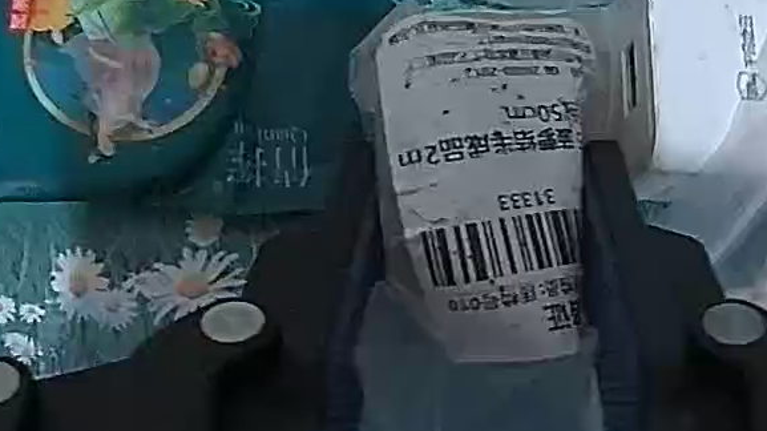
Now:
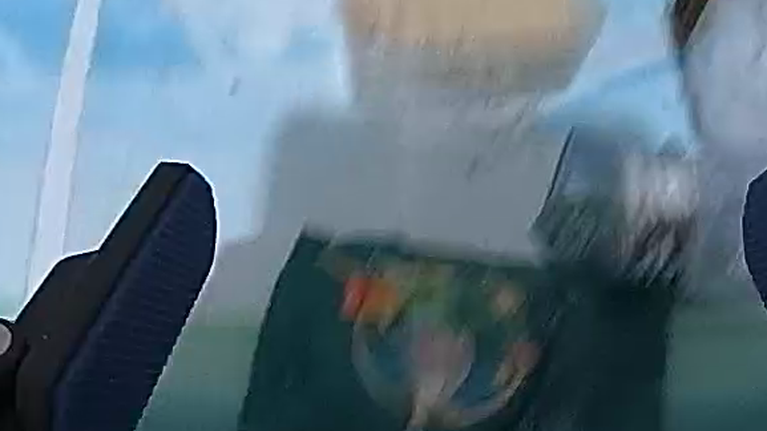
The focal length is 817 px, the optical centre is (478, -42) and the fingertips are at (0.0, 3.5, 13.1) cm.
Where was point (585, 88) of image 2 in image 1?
out of view
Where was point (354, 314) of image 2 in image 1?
[24, 23]
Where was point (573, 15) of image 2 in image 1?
out of view
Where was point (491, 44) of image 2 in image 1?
out of view
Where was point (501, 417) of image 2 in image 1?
[199, 129]
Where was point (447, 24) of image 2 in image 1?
out of view
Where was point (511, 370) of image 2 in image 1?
[207, 72]
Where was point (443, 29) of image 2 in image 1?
out of view
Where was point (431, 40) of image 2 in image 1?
out of view
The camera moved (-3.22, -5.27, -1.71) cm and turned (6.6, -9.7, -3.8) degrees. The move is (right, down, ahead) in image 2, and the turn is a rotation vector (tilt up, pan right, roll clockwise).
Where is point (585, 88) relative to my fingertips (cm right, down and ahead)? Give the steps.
Match in image 1: out of view, so can't triangulate
Depth by eye ≈ 20.6 cm
Right of the camera = (x - centre x) × depth / focal length = (585 - 478) × 20.6 / 817 = 2.7 cm
Down from the camera = (y - centre y) × depth / focal length = (88 - (-42)) × 20.6 / 817 = 3.3 cm
From the fingertips = (right, down, depth) - fingertips = (2.7, 3.3, 20.6) - (0.0, 3.5, 13.1) = (2.7, -0.2, 7.5) cm
Is that point where the fingertips would close? no
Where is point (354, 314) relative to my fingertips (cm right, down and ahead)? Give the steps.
Match in image 1: (24, 23)
Lens distortion: too large to triangulate
Depth by eye ≈ 15.4 cm
Right of the camera ≈ -2.5 cm
Down from the camera ≈ 7.2 cm
From the fingertips = (right, down, depth) - fingertips = (-2.5, 7.2, 15.4) - (0.0, 3.5, 13.1) = (-2.5, 3.7, 2.3) cm
Is that point where the fingertips would close? no
